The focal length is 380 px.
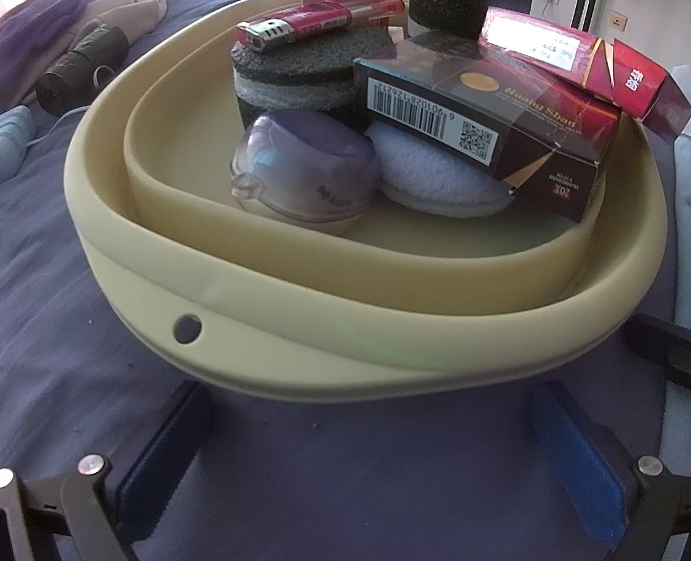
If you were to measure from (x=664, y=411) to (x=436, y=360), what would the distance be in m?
0.126

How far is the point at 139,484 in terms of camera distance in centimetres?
6.4

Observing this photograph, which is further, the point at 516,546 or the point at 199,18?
the point at 199,18

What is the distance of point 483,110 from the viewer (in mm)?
90

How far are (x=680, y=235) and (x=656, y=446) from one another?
5.38 inches

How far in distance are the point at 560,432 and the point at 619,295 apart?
40 mm

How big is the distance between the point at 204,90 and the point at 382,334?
0.160 meters

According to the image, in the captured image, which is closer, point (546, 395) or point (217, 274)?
point (217, 274)

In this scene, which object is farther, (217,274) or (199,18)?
(199,18)

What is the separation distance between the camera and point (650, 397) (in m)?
0.111

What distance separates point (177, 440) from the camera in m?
0.085

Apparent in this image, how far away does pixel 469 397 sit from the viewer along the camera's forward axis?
11.3 cm

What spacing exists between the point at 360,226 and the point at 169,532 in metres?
0.116

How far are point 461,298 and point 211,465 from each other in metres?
0.088

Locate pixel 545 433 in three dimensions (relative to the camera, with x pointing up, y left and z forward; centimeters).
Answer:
(-4.7, -6.0, 9.6)

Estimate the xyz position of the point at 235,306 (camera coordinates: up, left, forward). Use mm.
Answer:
(-5, 22, 74)

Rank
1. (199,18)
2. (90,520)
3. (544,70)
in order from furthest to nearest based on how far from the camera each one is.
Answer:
(199,18) > (544,70) > (90,520)

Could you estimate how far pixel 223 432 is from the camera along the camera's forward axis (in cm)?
10.6

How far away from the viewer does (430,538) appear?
0.090 meters

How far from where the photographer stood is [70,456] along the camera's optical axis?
0.308 feet

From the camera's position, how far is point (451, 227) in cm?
11.8

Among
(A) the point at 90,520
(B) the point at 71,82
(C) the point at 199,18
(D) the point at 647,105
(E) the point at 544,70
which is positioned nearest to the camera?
(A) the point at 90,520

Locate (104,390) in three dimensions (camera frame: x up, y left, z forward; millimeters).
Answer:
(-38, 83, 106)
